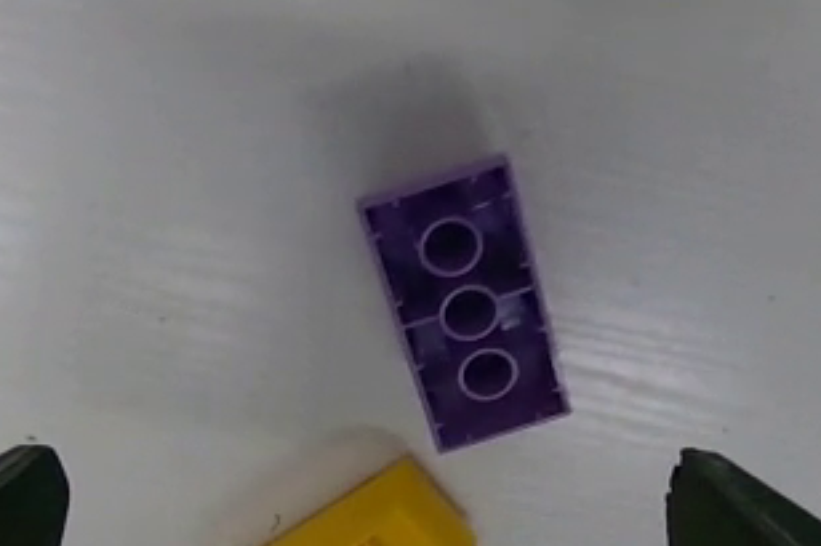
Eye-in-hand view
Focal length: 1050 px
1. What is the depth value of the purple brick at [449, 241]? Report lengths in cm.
21.2 cm
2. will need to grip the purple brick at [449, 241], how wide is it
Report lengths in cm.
3.0 cm
